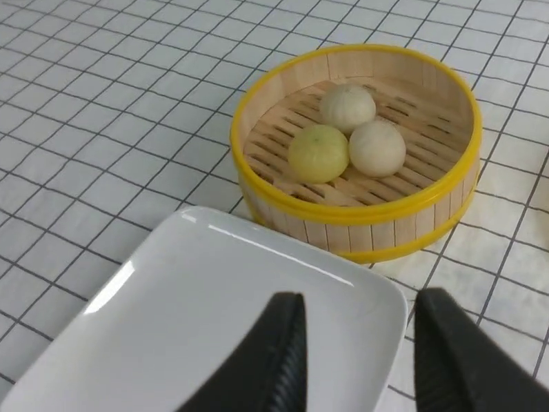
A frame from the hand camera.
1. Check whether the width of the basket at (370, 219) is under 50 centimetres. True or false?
true
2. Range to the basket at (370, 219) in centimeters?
It's about 48.5 centimetres away.
